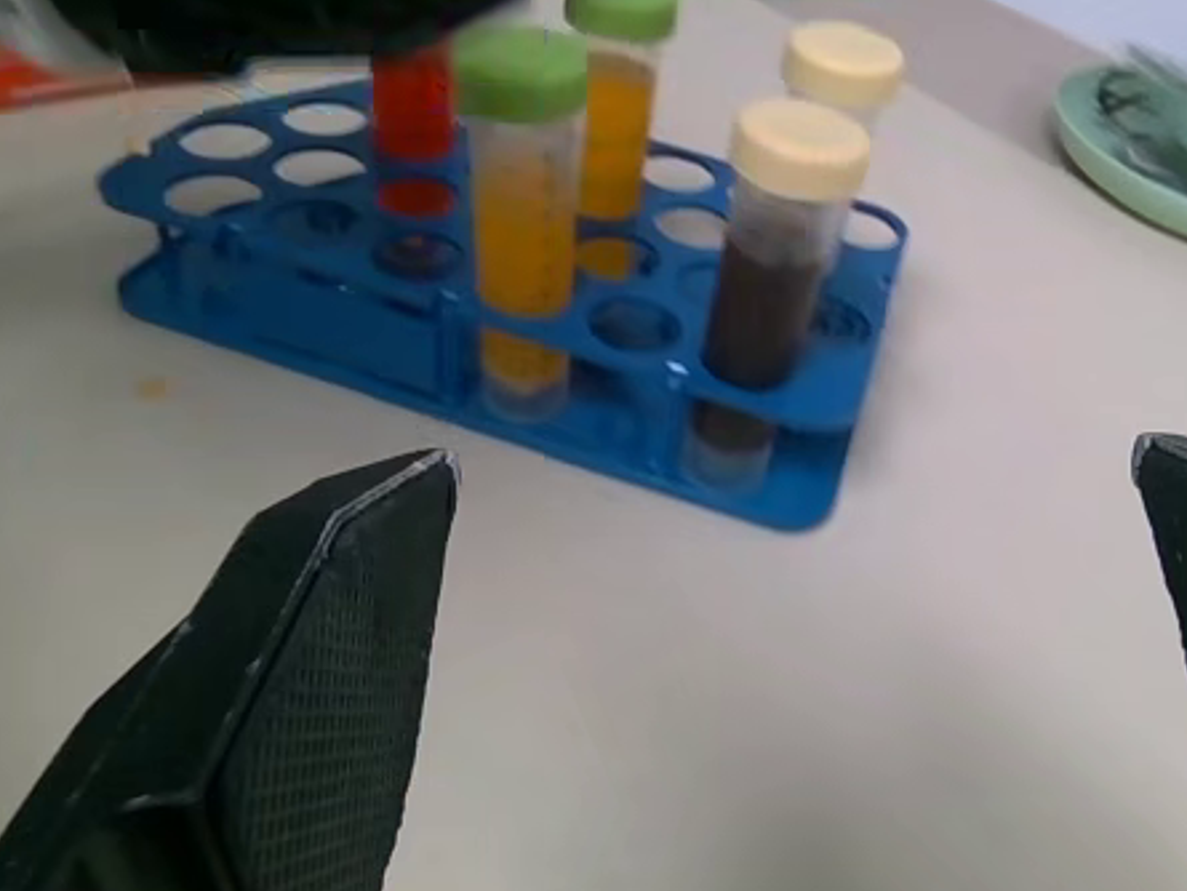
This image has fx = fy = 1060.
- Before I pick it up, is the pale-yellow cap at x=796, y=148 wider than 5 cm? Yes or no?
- no
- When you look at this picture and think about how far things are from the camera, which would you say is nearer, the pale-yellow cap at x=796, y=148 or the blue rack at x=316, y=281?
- Looks like the pale-yellow cap.
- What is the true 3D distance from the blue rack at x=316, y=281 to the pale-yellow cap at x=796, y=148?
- About 15.7 cm apart.
